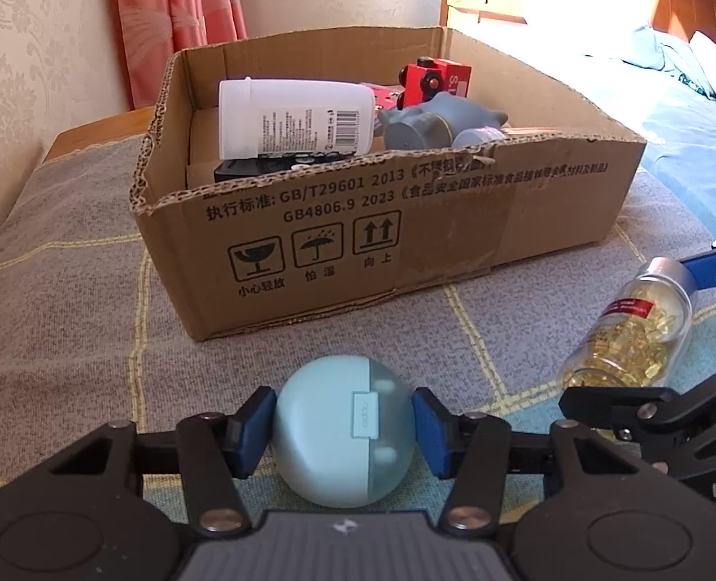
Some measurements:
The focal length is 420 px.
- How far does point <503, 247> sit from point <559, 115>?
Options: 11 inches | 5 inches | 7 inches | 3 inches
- 5 inches
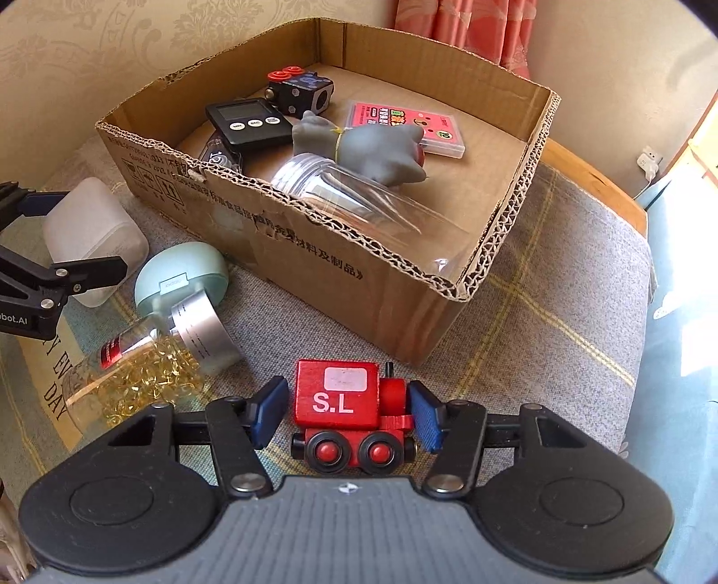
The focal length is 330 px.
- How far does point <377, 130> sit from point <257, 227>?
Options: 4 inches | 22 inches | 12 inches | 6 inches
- 4 inches
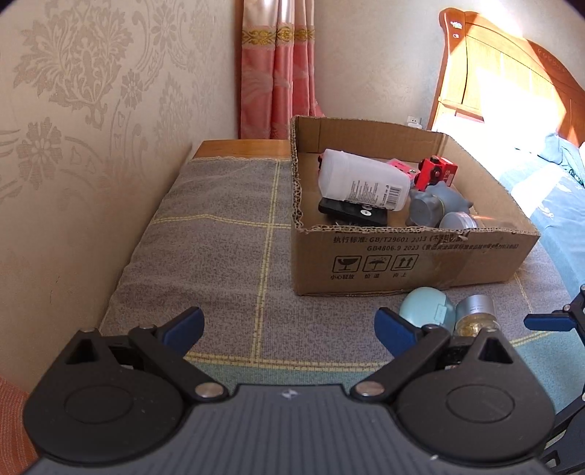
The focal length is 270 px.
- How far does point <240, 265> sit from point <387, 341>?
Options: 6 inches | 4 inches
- 6 inches
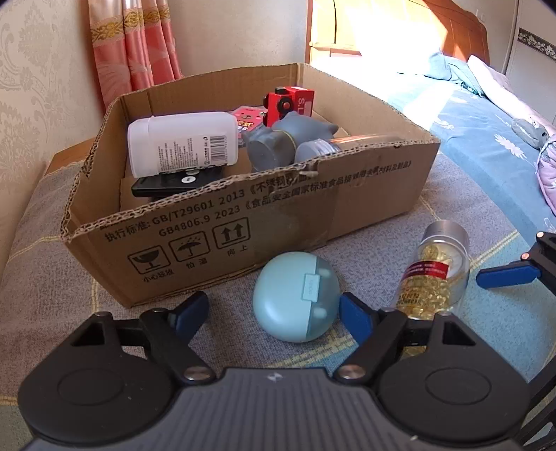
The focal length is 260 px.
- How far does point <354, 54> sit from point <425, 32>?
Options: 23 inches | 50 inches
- 23 inches
